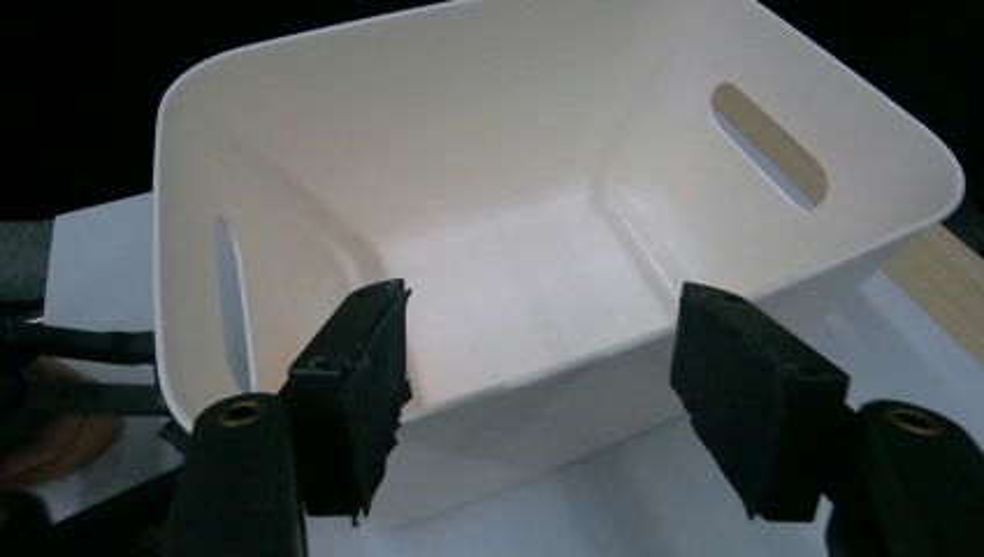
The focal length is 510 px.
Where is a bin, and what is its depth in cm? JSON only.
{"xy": [523, 149], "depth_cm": 31.2}
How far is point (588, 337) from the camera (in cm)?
29.8
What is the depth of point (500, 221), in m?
0.340
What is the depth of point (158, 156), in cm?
17.3
